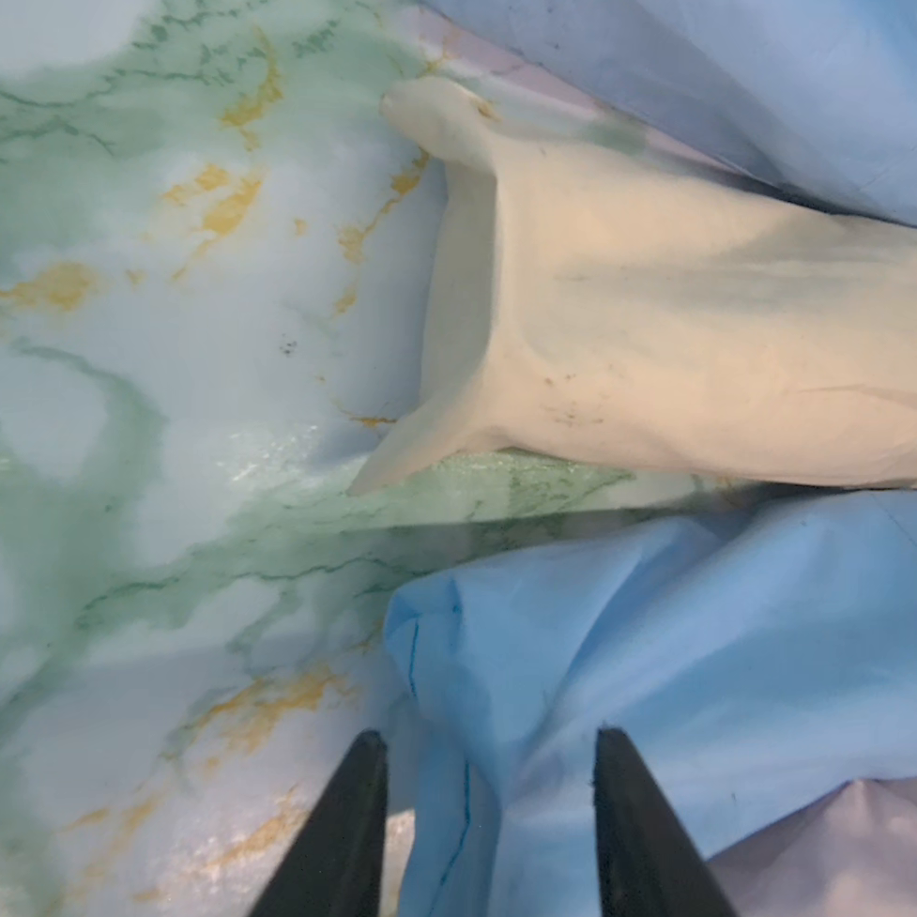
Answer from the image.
(1) Gripper aimed at the light blue sleeve at <808, 646>, within 0.03 m?
Solution: No
(2) I need the approach-axis distance from the fingertips to the light blue sleeve at <808, 646>. Give it in metres. Digits only.
Solution: 0.032
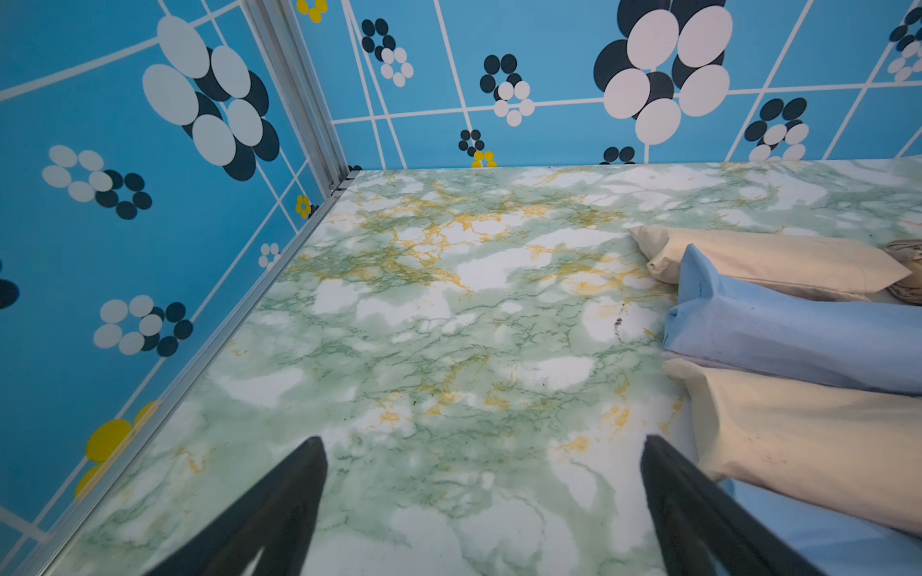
(3) I need the approach-axis distance from the fingertips to the light blue sleeve at <850, 344>. Give it in metres. Digits only.
Solution: 0.079
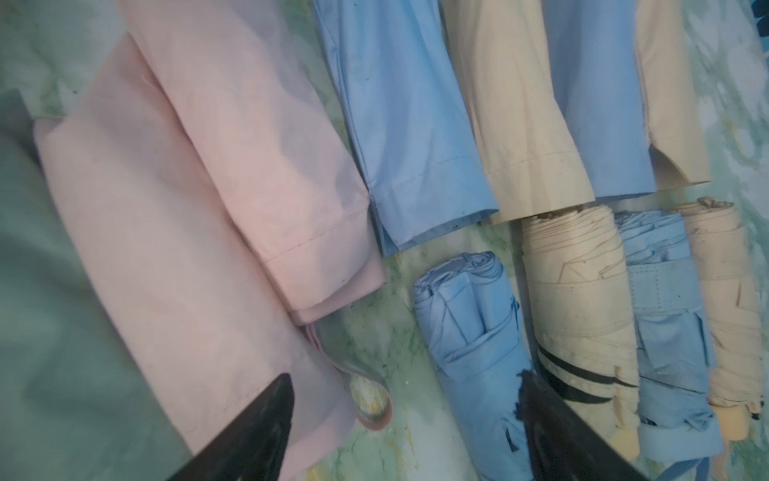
(4) I need the approach-axis distance from the fingertips to the light blue sleeve at <409, 129>. Give it in metres. Digits only.
Solution: 0.079
